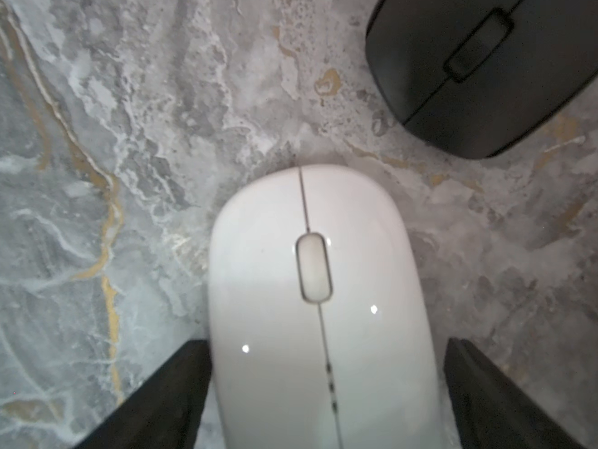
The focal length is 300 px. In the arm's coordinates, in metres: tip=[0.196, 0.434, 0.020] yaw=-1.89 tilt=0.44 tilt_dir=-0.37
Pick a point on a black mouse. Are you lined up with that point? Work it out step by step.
Black mouse: at (515, 1)
Going straight down, the gripper lands at: (331, 355)
Error right in the picture ≈ 0.044 m
Error up in the picture ≈ 0.093 m
Picture right, in the arm's axes = (cos(yaw), sin(yaw)) = (cos(-1.89), sin(-1.89)) = (-0.314, -0.949)
Picture up, in the arm's axes = (-sin(yaw), cos(yaw)) = (0.949, -0.314)
Move = error right × picture right + error up × picture up = 0.044 × (-0.314, -0.949) + 0.093 × (0.949, -0.314) = (0.074, -0.071) m
Target = tip + move = (0.196, 0.434) + (0.074, -0.071) = (0.270, 0.363) m
Length of the move = √(0.074² + (-0.071)²) = 0.103 m
Lined up (within 0.02 m)? 0.103 ≥ 0.02, so no
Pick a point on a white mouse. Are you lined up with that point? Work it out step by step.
White mouse: at (325, 358)
Going straight down, the gripper lands at: (331, 355)
Error right in the picture ≈ -0.003 m
Error up in the picture ≈ 0.011 m
Picture right, in the arm's axes = (cos(yaw), sin(yaw)) = (cos(-1.89), sin(-1.89)) = (-0.314, -0.949)
Picture up, in the arm's axes = (-sin(yaw), cos(yaw)) = (0.949, -0.314)
Move = error right × picture right + error up × picture up = -0.003 × (-0.314, -0.949) + 0.011 × (0.949, -0.314) = (0.011, -0.001) m
Target = tip + move = (0.196, 0.434) + (0.011, -0.001) = (0.207, 0.433) m
Length of the move = √(0.011² + (-0.001)²) = 0.011 m
Lined up (within 0.02 m)? 0.011 < 0.02, so yes
